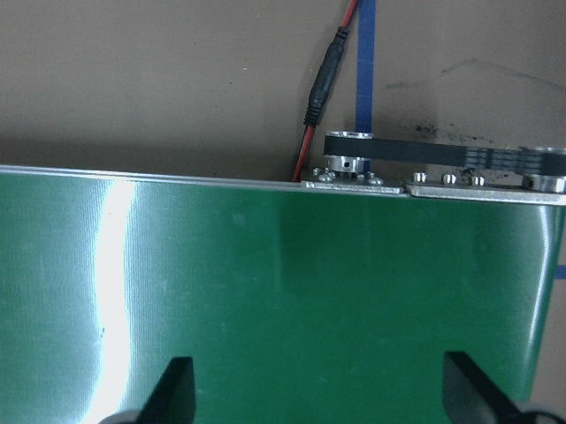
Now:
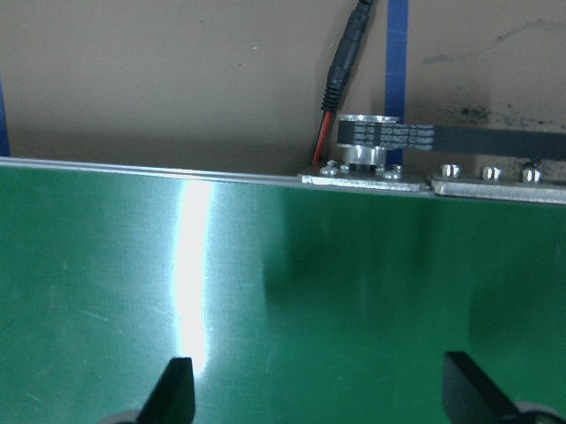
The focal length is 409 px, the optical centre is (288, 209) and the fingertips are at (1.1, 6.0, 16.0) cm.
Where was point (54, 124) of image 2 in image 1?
[42, 132]
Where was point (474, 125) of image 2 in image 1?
[426, 140]
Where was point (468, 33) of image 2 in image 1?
[420, 66]
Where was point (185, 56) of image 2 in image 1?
[179, 73]
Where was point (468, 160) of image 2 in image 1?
[420, 168]
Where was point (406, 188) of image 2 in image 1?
[389, 191]
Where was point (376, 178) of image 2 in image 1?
[364, 183]
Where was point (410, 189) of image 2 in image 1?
[393, 192]
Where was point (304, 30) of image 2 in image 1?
[289, 56]
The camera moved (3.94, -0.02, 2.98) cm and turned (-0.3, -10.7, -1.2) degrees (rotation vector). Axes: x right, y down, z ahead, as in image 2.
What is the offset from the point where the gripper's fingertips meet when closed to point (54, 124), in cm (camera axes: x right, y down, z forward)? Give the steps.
Match in image 1: (42, 132)
Lens distortion: small
Corrected for the turn = (42, 132) rotated by (0.3, 10.7, 1.2) degrees = (138, 133)
Parallax in x = 138 − 54 = 84 px
Pixels from centre = 138 − 288 = -150 px
Depth = (focal length × move right − pixels from centre × move ahead) ÷ parallax = (409 × 3.94 − (-150) × 2.98) ÷ 84 = (1611.46 − (-447)) ÷ 84 = 2058.46 ÷ 84 = 24.5 cm
Right of the camera = (x − centre x) × depth ÷ focal length = (54 − 288) × 24.5 ÷ 409 = -14.0 cm
Down from the camera = (y − centre y) × depth ÷ focal length = (124 − 209) × 24.5 ÷ 409 = -5.1 cm
Offset = (right, down, depth) − fingertips = (-14.0, -5.1, 24.5) − (1.1, 6.0, 16.0) = (-15.1, -11.1, 8.5) cm
Would closing now pinch that exact spot? no
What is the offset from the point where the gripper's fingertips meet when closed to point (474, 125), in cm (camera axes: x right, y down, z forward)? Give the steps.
Match in image 1: (426, 140)
Lens distortion: small
Corrected for the turn = (426, 140) rotated by (0.3, 10.7, 1.2) degrees = (520, 136)
Parallax in x = 520 − 474 = 46 px
Pixels from centre = 520 − 288 = 232 px
Depth = (focal length × move right − pixels from centre × move ahead) ÷ parallax = (409 × 3.94 − 232 × 2.98) ÷ 46 = (1611.46 − 691.36) ÷ 46 = 920.1 ÷ 46 = 20.0 cm
Right of the camera = (x − centre x) × depth ÷ focal length = (474 − 288) × 20.0 ÷ 409 = 9.1 cm
Down from the camera = (y − centre y) × depth ÷ focal length = (125 − 209) × 20.0 ÷ 409 = -4.1 cm
Offset = (right, down, depth) − fingertips = (9.1, -4.1, 20.0) − (1.1, 6.0, 16.0) = (8.0, -10.1, 4.0) cm
Would closing now pinch that exact spot? no
